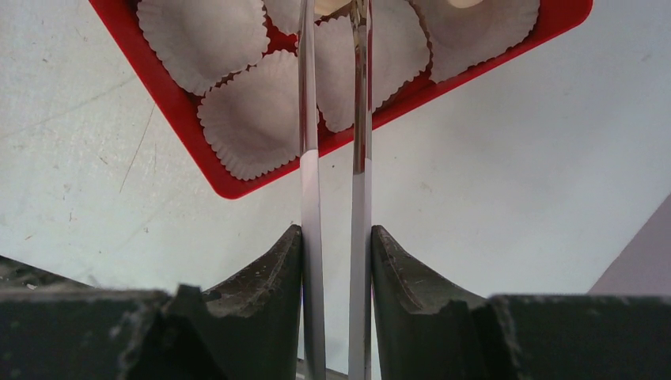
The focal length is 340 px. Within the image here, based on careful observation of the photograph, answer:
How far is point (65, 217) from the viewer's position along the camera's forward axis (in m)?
0.273

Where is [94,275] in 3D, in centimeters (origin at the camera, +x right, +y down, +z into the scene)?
(-21.1, 7.4, 29.1)

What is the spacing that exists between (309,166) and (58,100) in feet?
0.736

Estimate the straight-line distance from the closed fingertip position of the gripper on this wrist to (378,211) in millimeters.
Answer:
147

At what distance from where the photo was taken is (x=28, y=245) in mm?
278

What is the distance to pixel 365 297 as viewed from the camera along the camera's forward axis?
0.128m

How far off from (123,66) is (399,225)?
0.245 meters

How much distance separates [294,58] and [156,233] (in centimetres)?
18.3

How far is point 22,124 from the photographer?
0.248 metres

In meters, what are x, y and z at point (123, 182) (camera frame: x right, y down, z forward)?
(-0.170, -0.006, 0.267)

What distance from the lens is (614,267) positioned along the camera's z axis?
332mm

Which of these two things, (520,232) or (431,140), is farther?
(520,232)

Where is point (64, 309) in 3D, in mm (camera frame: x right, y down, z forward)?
(-28, 12, 34)

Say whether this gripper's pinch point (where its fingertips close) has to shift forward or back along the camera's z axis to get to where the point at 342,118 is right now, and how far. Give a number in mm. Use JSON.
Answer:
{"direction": "forward", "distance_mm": 97}

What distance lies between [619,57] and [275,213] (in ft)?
0.986

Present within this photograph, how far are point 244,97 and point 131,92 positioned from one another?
3.32 inches

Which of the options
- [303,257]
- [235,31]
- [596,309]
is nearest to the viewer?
[596,309]

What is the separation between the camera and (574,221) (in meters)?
0.310

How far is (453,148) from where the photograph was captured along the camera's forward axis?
10.97 inches

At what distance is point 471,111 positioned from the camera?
270 mm

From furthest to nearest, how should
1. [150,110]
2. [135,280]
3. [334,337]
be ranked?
[334,337] → [135,280] → [150,110]

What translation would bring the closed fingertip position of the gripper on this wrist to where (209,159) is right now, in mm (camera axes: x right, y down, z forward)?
(-85, -38, 75)

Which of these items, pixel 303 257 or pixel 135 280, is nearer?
pixel 303 257

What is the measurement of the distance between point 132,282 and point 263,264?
259mm

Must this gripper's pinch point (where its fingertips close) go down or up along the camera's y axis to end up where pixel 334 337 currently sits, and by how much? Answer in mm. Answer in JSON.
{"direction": "down", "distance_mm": 124}

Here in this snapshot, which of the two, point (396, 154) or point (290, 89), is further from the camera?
point (396, 154)

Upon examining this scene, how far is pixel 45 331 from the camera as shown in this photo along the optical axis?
3.3 centimetres
